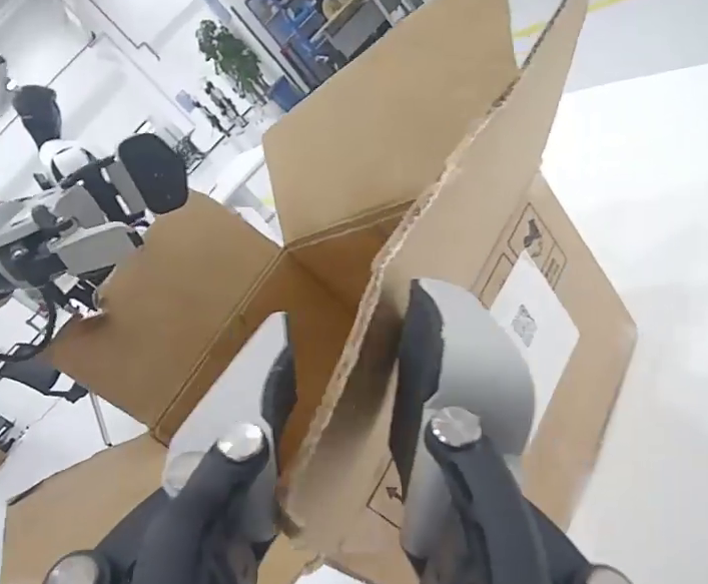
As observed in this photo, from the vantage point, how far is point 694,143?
42.2 cm

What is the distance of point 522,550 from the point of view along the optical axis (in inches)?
2.53

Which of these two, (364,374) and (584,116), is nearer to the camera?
(364,374)

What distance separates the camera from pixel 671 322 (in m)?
0.324

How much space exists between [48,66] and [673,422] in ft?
23.681

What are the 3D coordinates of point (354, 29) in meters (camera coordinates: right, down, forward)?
(-0.037, -2.712, 5.099)

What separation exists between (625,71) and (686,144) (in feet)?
5.870

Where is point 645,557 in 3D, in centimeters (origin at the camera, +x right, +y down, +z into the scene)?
(15.5, 14.2, 24.1)

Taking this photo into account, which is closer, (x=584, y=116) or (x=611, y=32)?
(x=584, y=116)

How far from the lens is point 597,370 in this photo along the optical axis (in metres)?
0.285

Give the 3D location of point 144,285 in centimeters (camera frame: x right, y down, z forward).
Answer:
(-16.1, -0.4, 36.2)

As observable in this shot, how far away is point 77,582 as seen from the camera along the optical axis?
62 millimetres

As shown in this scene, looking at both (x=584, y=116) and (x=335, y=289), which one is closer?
(x=335, y=289)

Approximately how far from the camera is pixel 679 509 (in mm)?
246

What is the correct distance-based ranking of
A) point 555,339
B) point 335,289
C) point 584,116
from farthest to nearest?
1. point 584,116
2. point 335,289
3. point 555,339

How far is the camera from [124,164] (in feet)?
1.111

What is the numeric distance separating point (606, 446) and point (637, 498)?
0.038 meters

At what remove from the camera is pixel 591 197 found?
18.58 inches

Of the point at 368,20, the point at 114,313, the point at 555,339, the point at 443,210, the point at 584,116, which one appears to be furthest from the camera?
the point at 368,20

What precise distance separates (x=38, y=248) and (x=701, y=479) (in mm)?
393

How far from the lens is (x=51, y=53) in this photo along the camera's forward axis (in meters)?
5.682

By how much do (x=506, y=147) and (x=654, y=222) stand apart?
1.012 ft

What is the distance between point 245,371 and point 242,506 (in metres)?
0.032
